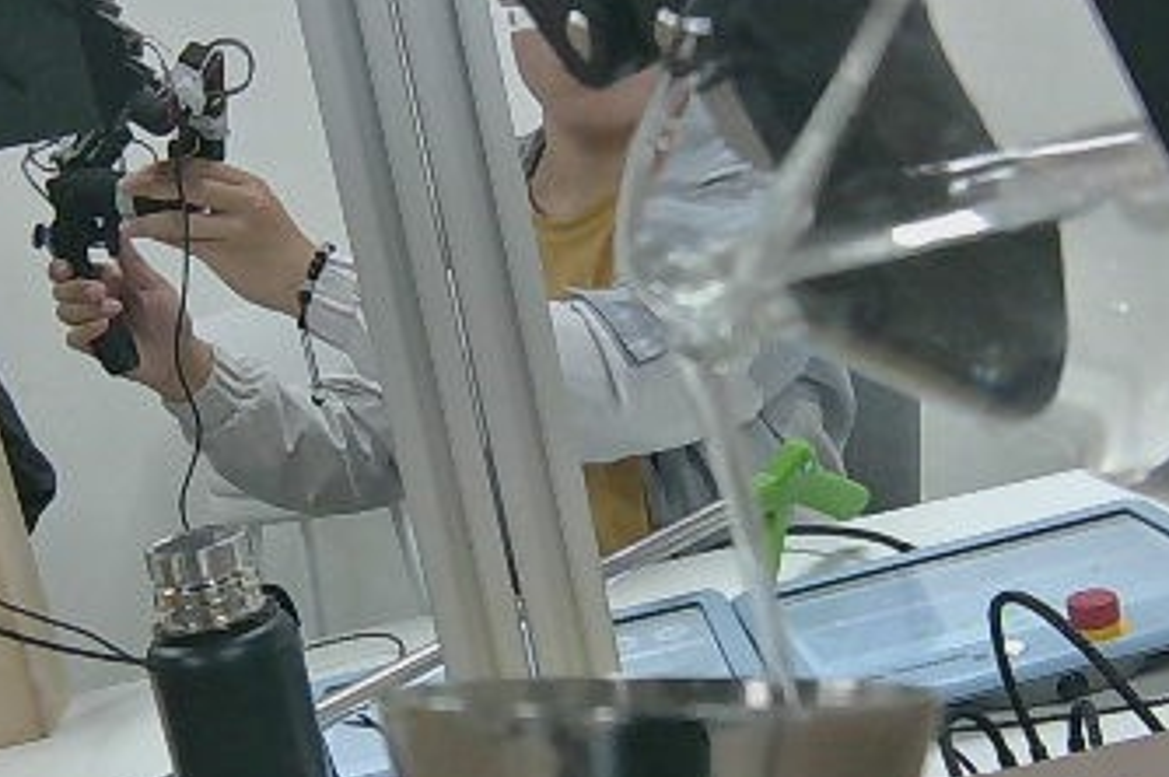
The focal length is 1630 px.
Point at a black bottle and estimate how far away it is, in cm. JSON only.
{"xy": [229, 673], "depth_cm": 72.6}
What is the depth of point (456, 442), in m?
0.560
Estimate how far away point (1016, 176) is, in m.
0.235
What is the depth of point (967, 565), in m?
1.081
